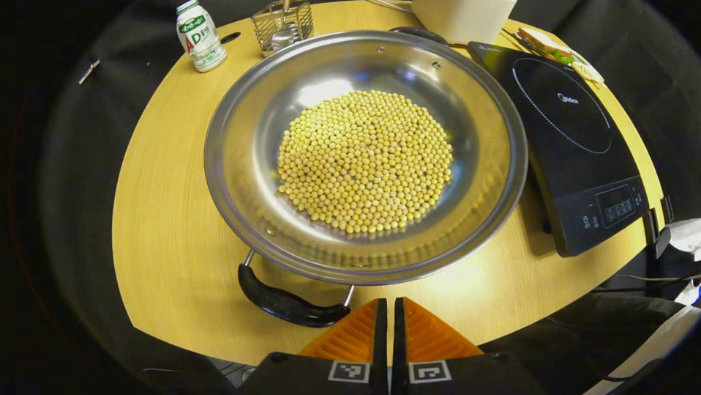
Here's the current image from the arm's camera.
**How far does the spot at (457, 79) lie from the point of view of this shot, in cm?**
Around 18.7 cm.

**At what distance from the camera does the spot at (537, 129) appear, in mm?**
Its depth is about 185 mm.

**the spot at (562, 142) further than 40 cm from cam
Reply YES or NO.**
NO

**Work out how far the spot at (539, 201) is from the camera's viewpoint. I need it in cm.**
It's roughly 20.2 cm from the lens.

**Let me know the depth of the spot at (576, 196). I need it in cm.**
It's 15.4 cm away.

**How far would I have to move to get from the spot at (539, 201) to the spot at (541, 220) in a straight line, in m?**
The distance is about 0.026 m.

